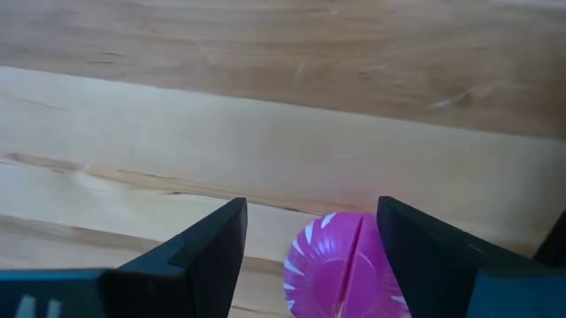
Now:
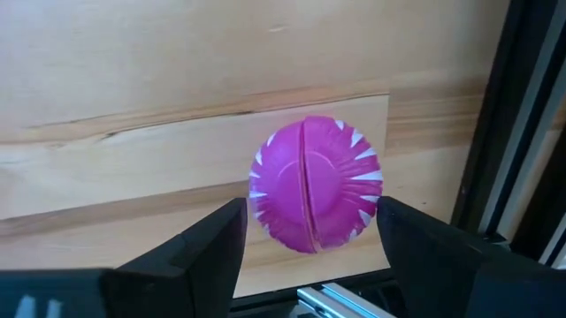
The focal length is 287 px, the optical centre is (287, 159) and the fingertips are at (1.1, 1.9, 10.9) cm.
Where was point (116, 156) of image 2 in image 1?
[173, 209]
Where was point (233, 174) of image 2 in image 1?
[273, 253]
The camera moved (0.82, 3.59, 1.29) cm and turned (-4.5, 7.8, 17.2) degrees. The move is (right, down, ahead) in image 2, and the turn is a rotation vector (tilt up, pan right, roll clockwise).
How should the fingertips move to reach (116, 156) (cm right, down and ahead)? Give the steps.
Same point in image 1: (173, 209)
Lens distortion: small
Without the rotation = (173, 209) rotated by (4.5, -7.8, -17.2) degrees = (146, 227)
Shift in y = 227 - 156 = 71 px
Pixels from centre = 227 - 159 = 68 px
Depth = (focal length · move down - pixels from centre · move ahead) / shift = (287 · 3.59 - 68 · 1.29) / 71 = (1030.33 - 87.72) / 71 = 942.61 / 71 = 13.3 cm
Right of the camera = (x - centre x) · depth / focal length = (116 - 287) · 13.3 / 287 = -7.9 cm
Down from the camera = (y - centre y) · depth / focal length = (156 - 159) · 13.3 / 287 = -0.1 cm
From the fingertips = (right, down, depth) - fingertips = (-7.9, -0.1, 13.3) - (1.1, 1.9, 10.9) = (-9.0, -2.0, 2.4) cm
Would the fingertips close on that exact spot? no
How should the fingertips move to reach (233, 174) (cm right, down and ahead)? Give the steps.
Same point in image 1: (273, 253)
Lens distortion: small
Without the rotation = (273, 253) rotated by (4.5, -7.8, -17.2) degrees = (260, 235)
Shift in y = 235 - 174 = 61 px
Pixels from centre = 235 - 159 = 76 px
Depth = (focal length · move down - pixels from centre · move ahead) / shift = (287 · 3.59 - 76 · 1.29) / 61 = (1030.33 - 98.04) / 61 = 932.29 / 61 = 15.3 cm
Right of the camera = (x - centre x) · depth / focal length = (233 - 287) · 15.3 / 287 = -2.9 cm
Down from the camera = (y - centre y) · depth / focal length = (174 - 159) · 15.3 / 287 = 0.8 cm
From the fingertips = (right, down, depth) - fingertips = (-2.9, 0.8, 15.3) - (1.1, 1.9, 10.9) = (-4.0, -1.1, 4.4) cm
Would the fingertips close on that exact spot? no
